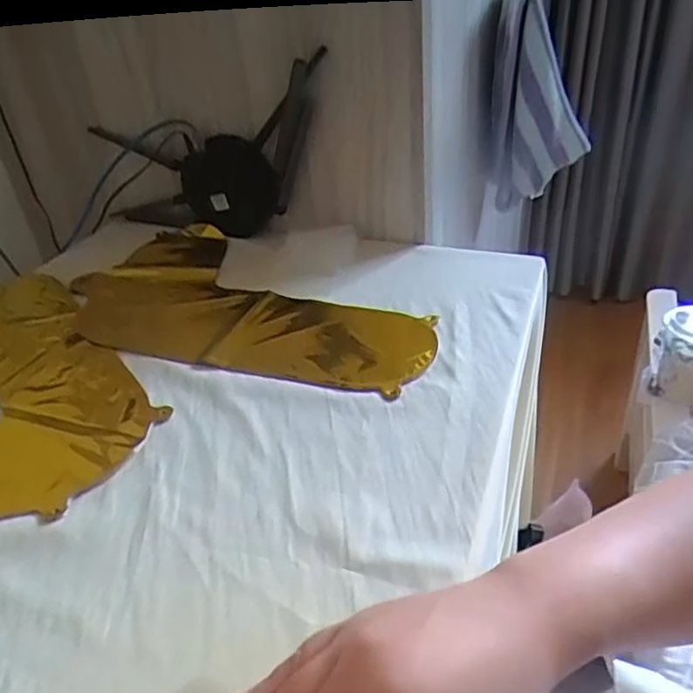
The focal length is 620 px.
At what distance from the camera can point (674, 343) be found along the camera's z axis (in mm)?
906

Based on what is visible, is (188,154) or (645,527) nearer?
(645,527)

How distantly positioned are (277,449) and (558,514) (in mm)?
649

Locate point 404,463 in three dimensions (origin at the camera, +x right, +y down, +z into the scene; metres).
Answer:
(0.040, 0.080, 0.426)

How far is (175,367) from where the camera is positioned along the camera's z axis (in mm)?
529

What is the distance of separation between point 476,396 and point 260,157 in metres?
0.39

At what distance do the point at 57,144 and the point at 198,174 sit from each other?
22.6 cm

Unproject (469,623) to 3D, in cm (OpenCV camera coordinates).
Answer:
(5.2, 11.7, 26.1)

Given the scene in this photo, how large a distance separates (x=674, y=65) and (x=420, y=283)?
1942 mm

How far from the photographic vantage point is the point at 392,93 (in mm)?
586

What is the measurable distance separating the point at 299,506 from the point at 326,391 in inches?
4.58

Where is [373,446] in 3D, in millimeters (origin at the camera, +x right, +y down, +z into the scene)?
(20, 71, 440)

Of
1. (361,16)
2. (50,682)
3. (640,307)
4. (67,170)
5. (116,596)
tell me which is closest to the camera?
(50,682)

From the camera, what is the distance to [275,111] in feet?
2.13

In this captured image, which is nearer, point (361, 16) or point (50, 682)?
point (50, 682)

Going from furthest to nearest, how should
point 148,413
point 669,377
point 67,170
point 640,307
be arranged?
1. point 640,307
2. point 669,377
3. point 67,170
4. point 148,413

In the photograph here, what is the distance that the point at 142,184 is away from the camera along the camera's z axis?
2.504 feet

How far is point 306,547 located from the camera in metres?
0.37

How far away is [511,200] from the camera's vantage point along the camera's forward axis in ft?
3.41

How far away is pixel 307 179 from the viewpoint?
69.8 cm

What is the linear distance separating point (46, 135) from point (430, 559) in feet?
2.43

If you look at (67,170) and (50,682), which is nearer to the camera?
(50,682)

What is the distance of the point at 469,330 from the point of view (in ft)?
1.82
